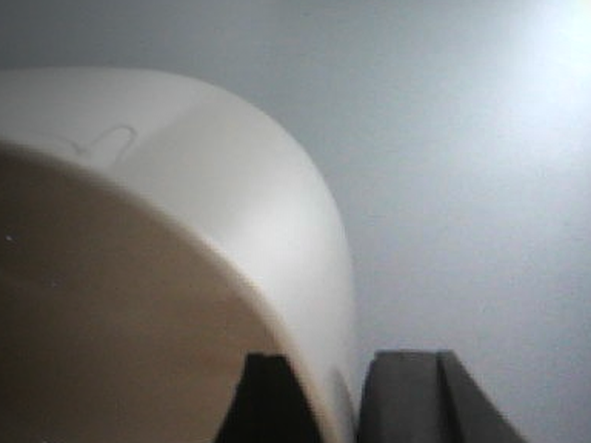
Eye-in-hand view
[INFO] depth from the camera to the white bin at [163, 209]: 9.1 cm.
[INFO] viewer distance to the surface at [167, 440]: 18.4 cm.
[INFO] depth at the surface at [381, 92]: 147.2 cm.
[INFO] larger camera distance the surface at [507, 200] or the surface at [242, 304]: The surface at [507, 200].
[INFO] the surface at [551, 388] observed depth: 116.1 cm.
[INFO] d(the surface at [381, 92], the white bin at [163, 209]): 141.5 cm.
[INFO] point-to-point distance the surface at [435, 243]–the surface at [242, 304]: 110.7 cm.
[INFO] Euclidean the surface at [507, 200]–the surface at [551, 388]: 33.7 cm.
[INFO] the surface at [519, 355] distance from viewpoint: 118.0 cm.
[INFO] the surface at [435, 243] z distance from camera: 124.7 cm.
